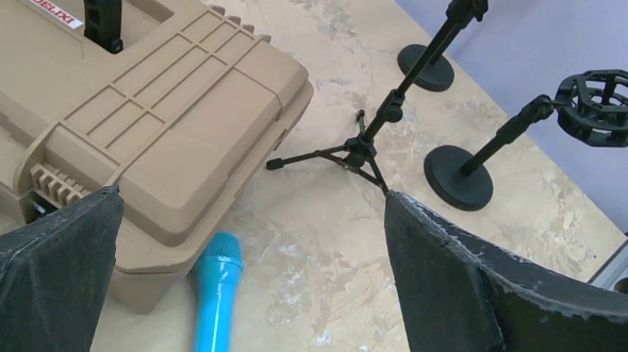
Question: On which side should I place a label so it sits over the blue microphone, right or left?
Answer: Left.

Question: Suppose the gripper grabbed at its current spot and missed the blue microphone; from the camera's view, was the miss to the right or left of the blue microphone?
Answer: Right.

